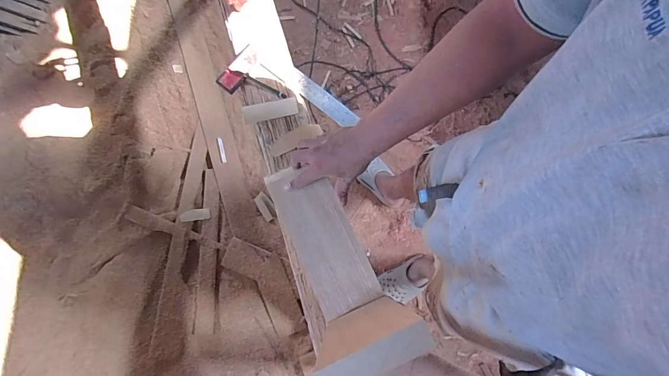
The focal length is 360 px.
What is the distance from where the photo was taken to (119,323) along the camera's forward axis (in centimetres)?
128.4

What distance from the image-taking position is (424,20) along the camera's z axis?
5.599ft

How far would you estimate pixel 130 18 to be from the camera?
1.692 meters

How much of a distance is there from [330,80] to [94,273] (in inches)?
48.36

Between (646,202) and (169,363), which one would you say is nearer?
(646,202)

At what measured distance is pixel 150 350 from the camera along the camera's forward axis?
126.4 centimetres

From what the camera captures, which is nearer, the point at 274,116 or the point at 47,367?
the point at 274,116

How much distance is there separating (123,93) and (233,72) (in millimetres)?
1067

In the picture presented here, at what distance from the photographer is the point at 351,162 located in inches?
22.08

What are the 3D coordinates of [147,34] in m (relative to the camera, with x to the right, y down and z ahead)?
(-0.857, -0.707, 1.650)

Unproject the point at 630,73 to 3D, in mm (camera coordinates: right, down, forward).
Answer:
(182, -70, 221)

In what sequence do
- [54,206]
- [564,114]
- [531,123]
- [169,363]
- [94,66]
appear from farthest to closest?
[94,66] > [54,206] > [169,363] > [531,123] > [564,114]

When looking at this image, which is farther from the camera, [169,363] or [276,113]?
[169,363]

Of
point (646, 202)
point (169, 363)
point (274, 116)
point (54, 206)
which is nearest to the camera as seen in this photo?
point (646, 202)

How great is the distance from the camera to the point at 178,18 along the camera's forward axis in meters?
1.723

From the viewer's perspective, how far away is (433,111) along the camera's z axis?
18.52 inches

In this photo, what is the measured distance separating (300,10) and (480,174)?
5.280 ft

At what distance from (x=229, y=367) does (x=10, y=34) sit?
1.860 metres

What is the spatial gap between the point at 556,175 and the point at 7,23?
235.6 centimetres

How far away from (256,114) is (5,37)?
182.1 cm

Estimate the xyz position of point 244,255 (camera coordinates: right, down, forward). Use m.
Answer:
(-0.338, 0.255, 1.350)

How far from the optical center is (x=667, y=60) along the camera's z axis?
0.199 meters

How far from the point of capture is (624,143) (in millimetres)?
218
